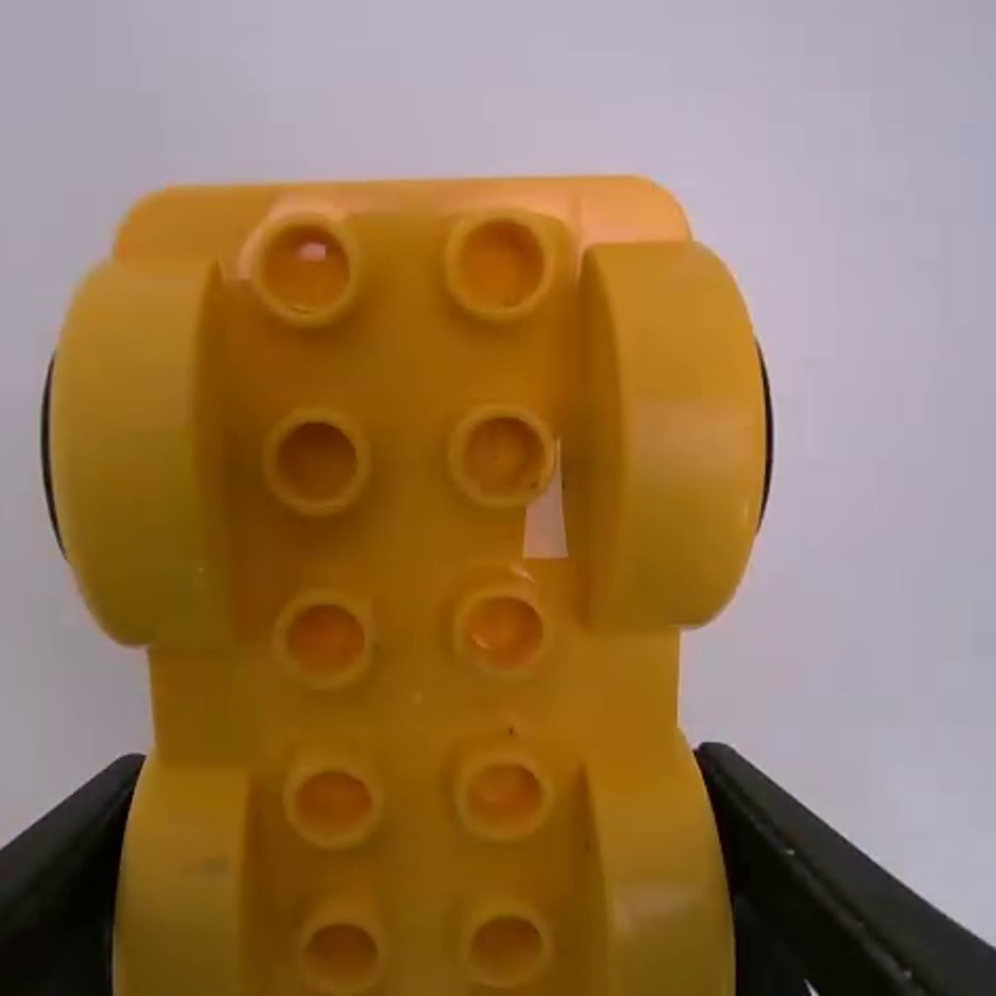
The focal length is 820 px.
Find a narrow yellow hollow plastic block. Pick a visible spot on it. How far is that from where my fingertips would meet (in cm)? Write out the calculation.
Where the fingertips would meet: at (422, 797), depth: about 9.5 cm
Narrow yellow hollow plastic block: at (422, 785), depth: about 8.0 cm
Ahead = object depth - fingertip depth = 8.0 - 9.5 = -1.5 cm
Right of the fingertips: about 0.0 cm
Down from the fingertips: about -0.7 cm
Total distance = sqrt(ahead^2 + right^2 + down^2) = sqrt((-1.5)^2 + 0.0^2 + (-0.7)^2) = 1.7 cm
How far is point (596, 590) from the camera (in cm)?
7.4
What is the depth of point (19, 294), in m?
0.23
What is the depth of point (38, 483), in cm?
23.6
